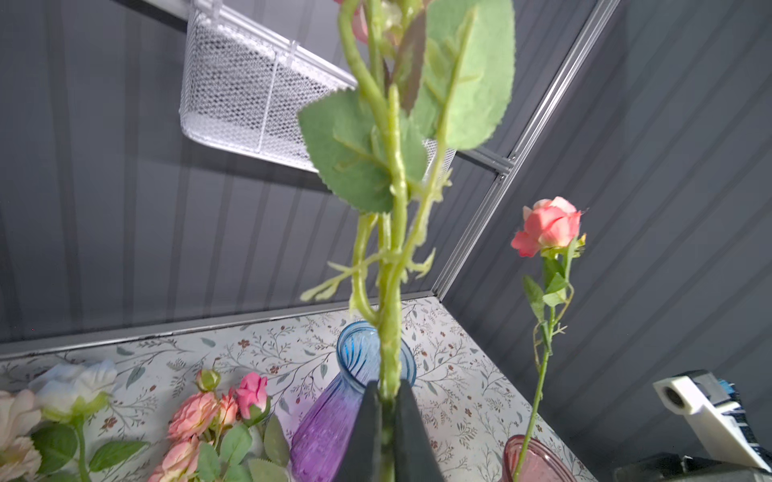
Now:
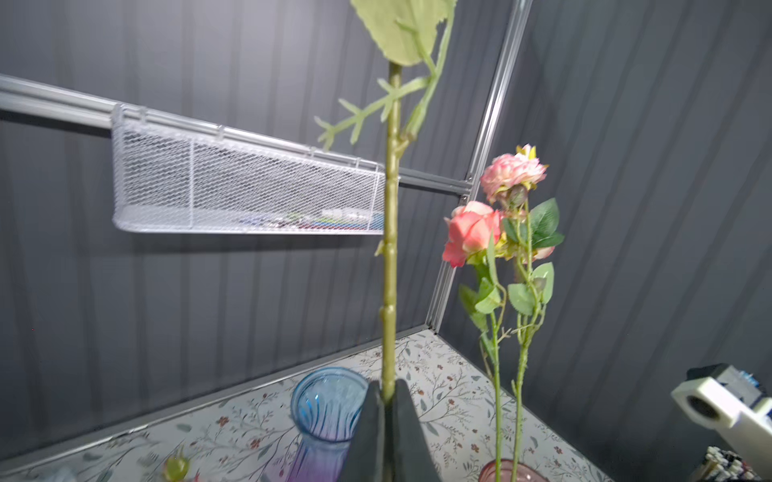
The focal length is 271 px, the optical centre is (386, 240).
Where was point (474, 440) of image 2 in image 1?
[468, 405]
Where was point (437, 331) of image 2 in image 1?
[441, 300]
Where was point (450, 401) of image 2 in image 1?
[449, 367]
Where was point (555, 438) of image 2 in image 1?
[537, 418]
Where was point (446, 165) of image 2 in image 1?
[495, 139]
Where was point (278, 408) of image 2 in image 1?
[295, 342]
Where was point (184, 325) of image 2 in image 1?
[217, 246]
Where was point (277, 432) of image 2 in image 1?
[294, 364]
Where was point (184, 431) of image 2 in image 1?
[209, 345]
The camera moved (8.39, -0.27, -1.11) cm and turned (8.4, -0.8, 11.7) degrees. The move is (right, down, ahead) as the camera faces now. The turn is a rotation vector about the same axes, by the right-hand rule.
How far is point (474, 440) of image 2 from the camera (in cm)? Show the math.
In image 1: (468, 405)
Lens distortion: small, but non-square pixels can throw off triangulation
Depth ≈ 56.0 cm
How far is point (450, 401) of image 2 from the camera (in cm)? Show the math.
In image 1: (449, 367)
Lens distortion: small, but non-square pixels can throw off triangulation
Depth ≈ 64.2 cm
